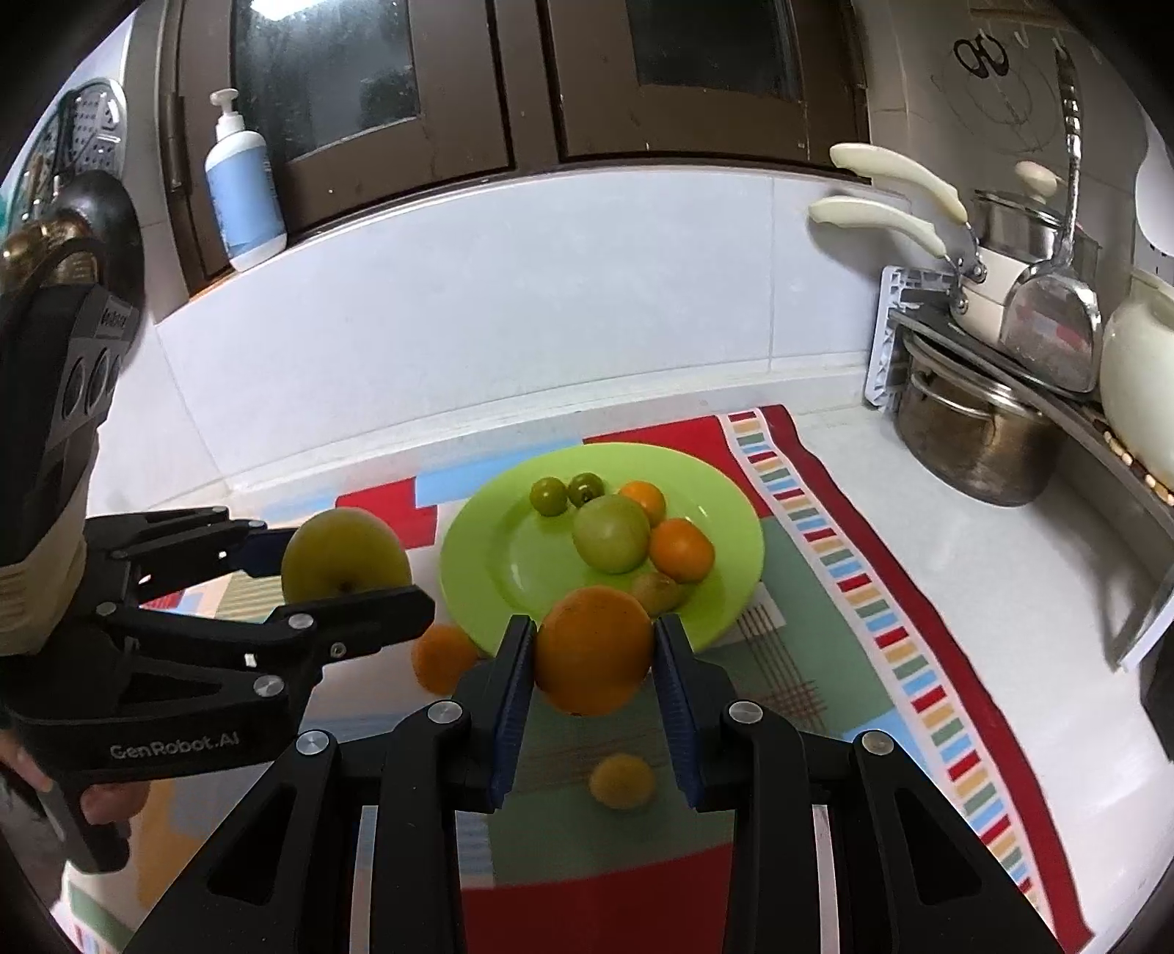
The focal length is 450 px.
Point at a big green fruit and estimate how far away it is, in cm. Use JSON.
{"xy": [611, 544], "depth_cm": 27.3}
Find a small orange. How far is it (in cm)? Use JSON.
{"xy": [442, 657], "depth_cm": 22.5}
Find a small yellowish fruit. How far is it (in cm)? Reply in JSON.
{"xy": [622, 782], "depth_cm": 17.5}
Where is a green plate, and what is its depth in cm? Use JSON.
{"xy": [507, 566], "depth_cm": 31.1}
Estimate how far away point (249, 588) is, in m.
0.319
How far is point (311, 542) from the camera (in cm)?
12.8
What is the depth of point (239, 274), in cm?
26.2
